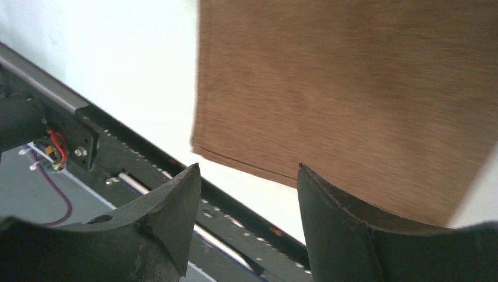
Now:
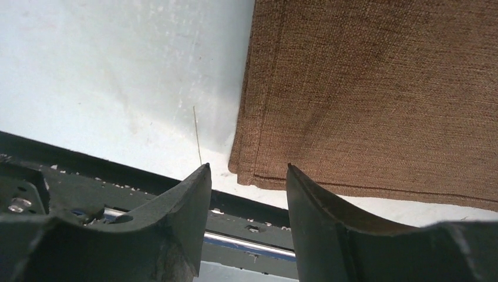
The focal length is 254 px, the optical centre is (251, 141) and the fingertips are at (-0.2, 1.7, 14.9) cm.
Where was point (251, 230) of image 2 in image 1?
[205, 214]
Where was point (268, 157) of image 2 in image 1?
[208, 133]
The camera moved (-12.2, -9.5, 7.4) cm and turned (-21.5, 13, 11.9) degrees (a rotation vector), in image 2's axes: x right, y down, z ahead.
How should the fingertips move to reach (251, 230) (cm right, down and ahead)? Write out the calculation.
Match in image 1: (205, 214)
Lens distortion: small
Corrected for the turn = (205, 214) rotated by (21.5, -13, -11.9) degrees = (152, 133)
Disparity in x = 152 − 251 = -99 px
Pixels from centre = 152 − 251 = -99 px
Depth = (focal length × move right − pixels from centre × move ahead) / disparity = (254 × (-12.2) − (-99) × 7.4) / (-99) = (-3098.8 − (-732.6)) / (-99) = -2366.2 / (-99) = 23.9 cm
Right of the camera = (x − centre x) × depth / focal length = (251 − 251) × 23.9 / 254 = 0.0 cm
Down from the camera = (y − centre y) × depth / focal length = (230 − 141) × 23.9 / 254 = 8.4 cm
Offset = (right, down, depth) − fingertips = (0.0, 8.4, 23.9) − (-0.2, 1.7, 14.9) = (0.2, 6.7, 9.0) cm
Would closing now pinch that exact spot? no
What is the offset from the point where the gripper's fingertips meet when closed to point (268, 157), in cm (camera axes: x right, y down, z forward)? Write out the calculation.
Match in image 1: (208, 133)
Lens distortion: small
Corrected for the turn = (208, 133) rotated by (21.5, -13, -11.9) degrees = (127, 45)
Disparity in x = 127 − 268 = -141 px
Pixels from centre = 127 − 251 = -124 px
Depth = (focal length × move right − pixels from centre × move ahead) / disparity = (254 × (-12.2) − (-124) × 7.4) / (-141) = (-3098.8 − (-917.6)) / (-141) = -2181.2 / (-141) = 15.5 cm
Right of the camera = (x − centre x) × depth / focal length = (268 − 251) × 15.5 / 254 = 1.0 cm
Down from the camera = (y − centre y) × depth / focal length = (157 − 141) × 15.5 / 254 = 1.0 cm
Offset = (right, down, depth) − fingertips = (1.0, 1.0, 15.5) − (-0.2, 1.7, 14.9) = (1.2, -0.7, 0.6) cm
Would closing now pinch that exact spot? maybe
